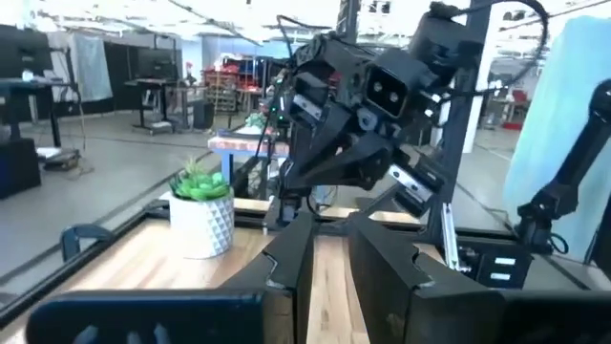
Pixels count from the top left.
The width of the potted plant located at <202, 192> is 12.4cm.
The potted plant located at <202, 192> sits 60.4cm from the camera.
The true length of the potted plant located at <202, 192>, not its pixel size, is 19.3cm.
